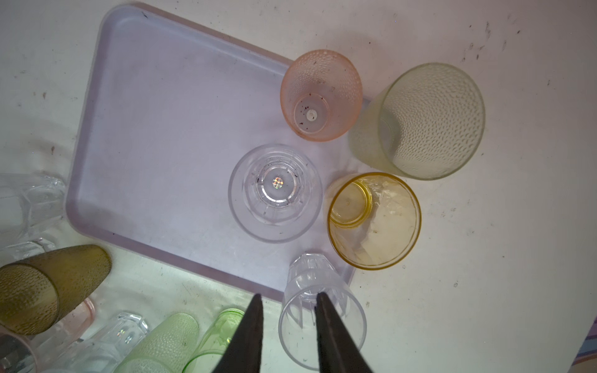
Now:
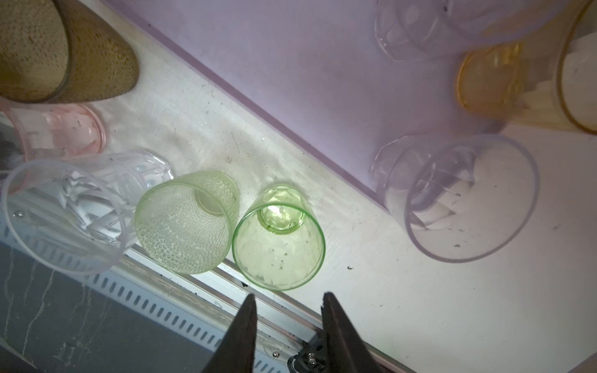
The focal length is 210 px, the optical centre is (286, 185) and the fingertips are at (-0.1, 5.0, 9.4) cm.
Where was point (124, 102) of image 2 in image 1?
[104, 283]
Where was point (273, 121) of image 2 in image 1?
[207, 273]
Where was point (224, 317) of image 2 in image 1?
out of view
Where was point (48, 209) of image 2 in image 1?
out of view
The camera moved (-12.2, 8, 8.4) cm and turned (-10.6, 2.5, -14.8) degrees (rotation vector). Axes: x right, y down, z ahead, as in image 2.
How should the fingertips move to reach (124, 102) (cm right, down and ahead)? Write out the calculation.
Match in image 1: (104, 283)
Lens distortion: small, but non-square pixels can throw off triangulation
Estimated depth ≈ 20.7 cm
Right of the camera ≈ -16.0 cm
Down from the camera ≈ -7.8 cm
Offset = (right, down, depth) - fingertips = (-16.0, -7.8, 20.7) - (-0.1, 5.0, 9.4) = (-15.9, -12.8, 11.3) cm
Between the fingers? no
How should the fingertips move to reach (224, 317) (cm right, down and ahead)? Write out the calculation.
Match in image 1: out of view, so can't triangulate
Estimated depth ≈ 27.9 cm
Right of the camera ≈ -8.3 cm
Down from the camera ≈ 16.4 cm
Offset = (right, down, depth) - fingertips = (-8.3, 16.4, 27.9) - (-0.1, 5.0, 9.4) = (-8.2, 11.4, 18.5) cm
Between the fingers? no
